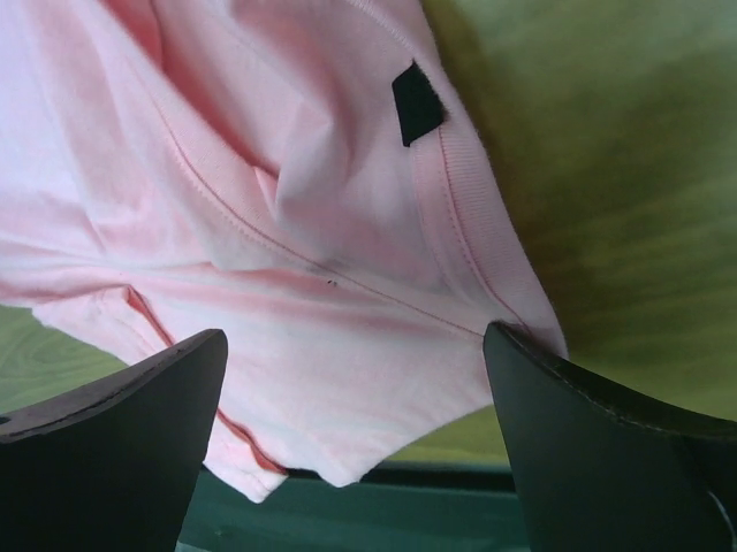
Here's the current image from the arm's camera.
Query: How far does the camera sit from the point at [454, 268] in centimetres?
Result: About 13.7 centimetres.
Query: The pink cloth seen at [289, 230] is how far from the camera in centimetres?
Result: About 15.4 centimetres.
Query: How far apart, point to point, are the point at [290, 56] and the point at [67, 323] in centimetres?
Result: About 21.1 centimetres.
